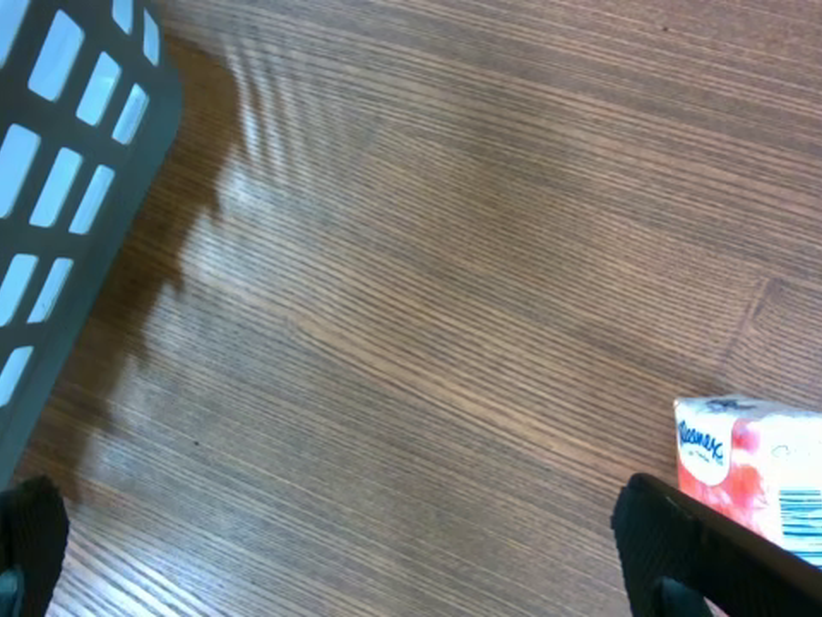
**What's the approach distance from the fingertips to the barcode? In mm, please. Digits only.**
48

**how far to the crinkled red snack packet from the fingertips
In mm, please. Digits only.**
143

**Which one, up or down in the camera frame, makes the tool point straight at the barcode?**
down

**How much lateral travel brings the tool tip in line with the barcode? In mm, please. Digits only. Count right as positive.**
135

